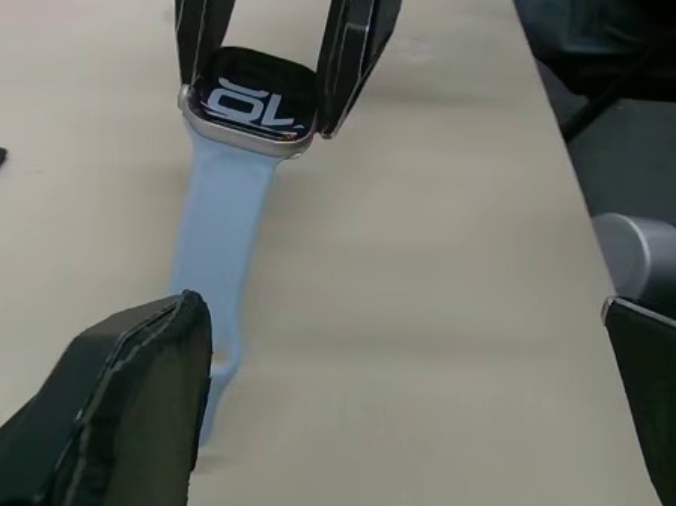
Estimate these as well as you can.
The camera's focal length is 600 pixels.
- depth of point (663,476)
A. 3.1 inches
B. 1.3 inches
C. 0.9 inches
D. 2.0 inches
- A
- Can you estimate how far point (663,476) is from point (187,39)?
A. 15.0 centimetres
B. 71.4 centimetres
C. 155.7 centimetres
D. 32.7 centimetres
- A
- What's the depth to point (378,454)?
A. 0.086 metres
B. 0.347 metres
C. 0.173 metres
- C
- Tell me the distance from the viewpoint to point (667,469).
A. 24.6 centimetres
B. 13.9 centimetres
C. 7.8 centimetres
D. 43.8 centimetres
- C
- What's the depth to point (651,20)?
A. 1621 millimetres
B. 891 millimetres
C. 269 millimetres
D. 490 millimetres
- B
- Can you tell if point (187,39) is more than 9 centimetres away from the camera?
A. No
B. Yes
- B
